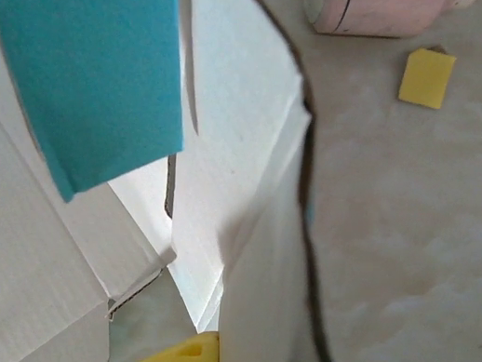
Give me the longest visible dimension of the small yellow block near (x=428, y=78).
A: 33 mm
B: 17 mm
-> A
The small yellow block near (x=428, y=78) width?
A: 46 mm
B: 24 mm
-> B
